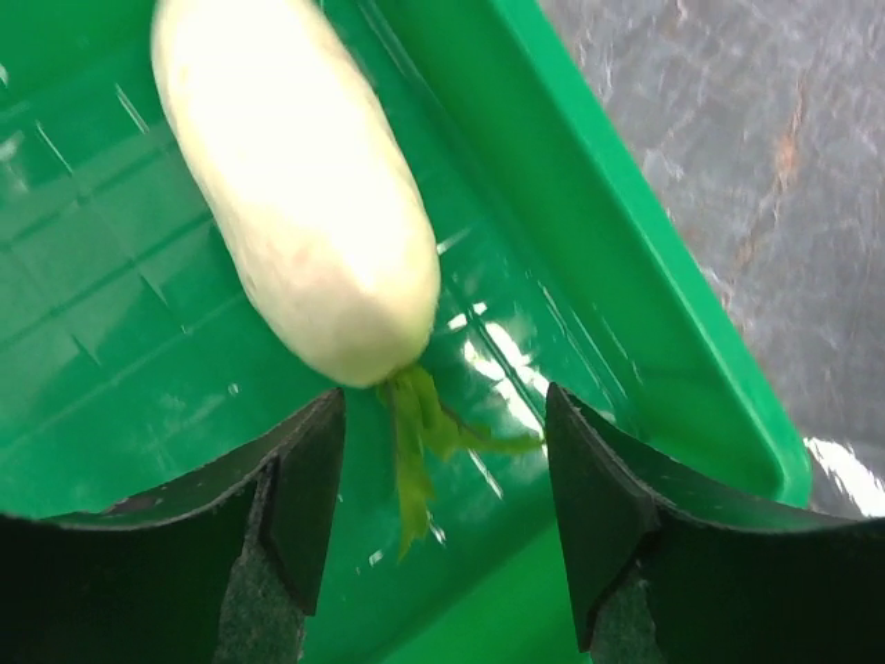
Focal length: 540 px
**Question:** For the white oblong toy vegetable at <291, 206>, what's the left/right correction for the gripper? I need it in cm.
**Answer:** 3.9 centimeters to the left.

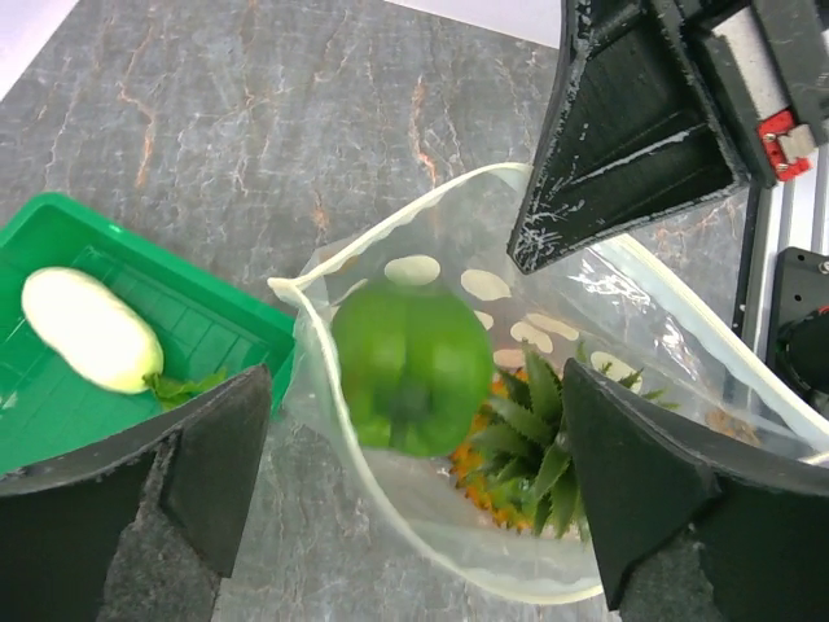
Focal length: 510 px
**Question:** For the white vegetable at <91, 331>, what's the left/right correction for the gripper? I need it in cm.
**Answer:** 23.3 centimeters to the left.

